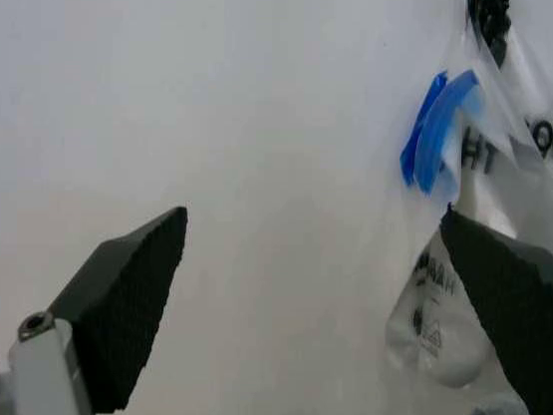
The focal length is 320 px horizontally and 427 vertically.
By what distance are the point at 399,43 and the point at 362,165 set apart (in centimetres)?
13.4

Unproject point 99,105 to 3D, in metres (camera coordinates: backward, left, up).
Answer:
(-0.463, 0.250, 0.108)

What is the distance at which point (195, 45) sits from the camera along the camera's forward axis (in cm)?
44.8

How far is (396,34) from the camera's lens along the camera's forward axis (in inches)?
17.40

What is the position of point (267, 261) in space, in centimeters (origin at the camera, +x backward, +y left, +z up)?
(-49.7, 1.3, -6.3)

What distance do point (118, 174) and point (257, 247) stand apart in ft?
0.720

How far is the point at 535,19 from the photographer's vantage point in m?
0.434

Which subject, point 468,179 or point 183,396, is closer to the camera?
point 468,179

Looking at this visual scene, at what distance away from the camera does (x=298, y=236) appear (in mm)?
491

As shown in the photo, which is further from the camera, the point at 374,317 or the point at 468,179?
the point at 374,317

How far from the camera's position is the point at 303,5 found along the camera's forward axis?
1.437ft

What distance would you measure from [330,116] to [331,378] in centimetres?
31.8

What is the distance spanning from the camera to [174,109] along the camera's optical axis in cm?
46.2

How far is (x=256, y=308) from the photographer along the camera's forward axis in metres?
0.510

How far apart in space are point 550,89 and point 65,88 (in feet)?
2.208

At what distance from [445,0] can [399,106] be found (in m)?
0.119

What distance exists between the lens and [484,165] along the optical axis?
0.384 metres

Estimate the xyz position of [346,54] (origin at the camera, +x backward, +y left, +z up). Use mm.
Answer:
(-447, -97, 158)

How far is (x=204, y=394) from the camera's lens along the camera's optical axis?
537 mm

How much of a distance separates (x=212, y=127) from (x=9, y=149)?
29.5 cm
